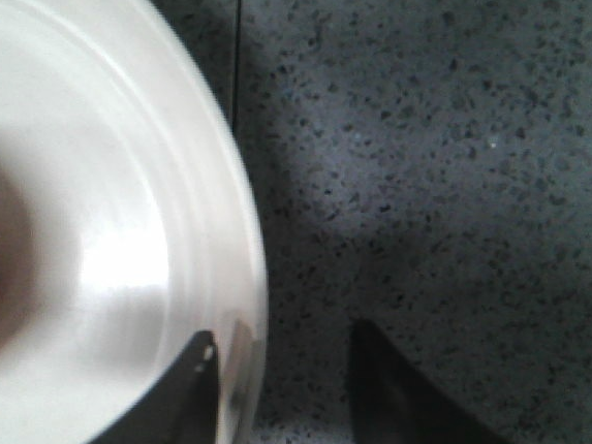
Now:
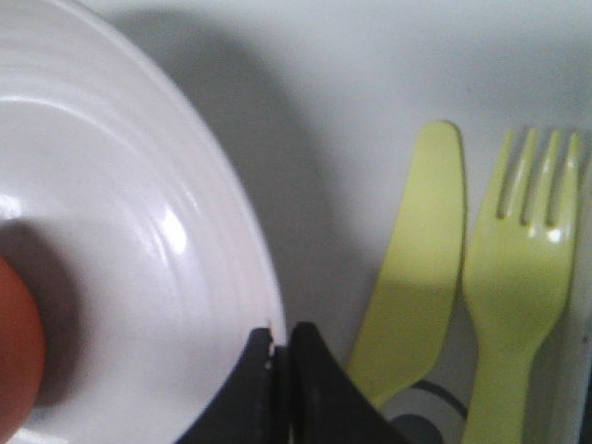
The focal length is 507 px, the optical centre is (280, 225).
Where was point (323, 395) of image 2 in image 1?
on the gripper
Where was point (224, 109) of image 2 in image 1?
out of view
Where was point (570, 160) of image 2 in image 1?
out of view
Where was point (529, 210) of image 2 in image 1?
out of view
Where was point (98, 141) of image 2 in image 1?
out of view
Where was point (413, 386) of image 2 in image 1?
out of view
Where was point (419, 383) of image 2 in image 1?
out of view
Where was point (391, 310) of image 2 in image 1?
out of view
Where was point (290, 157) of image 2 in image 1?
out of view
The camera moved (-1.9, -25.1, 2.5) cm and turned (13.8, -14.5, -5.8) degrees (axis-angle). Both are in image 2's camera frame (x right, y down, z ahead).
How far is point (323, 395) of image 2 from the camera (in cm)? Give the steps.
Match in image 1: it moves with the camera, so can't triangulate
Depth ≈ 8.3 cm
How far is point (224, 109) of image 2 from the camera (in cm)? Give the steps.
Match in image 1: out of view, so can't triangulate
Depth ≈ 17.4 cm
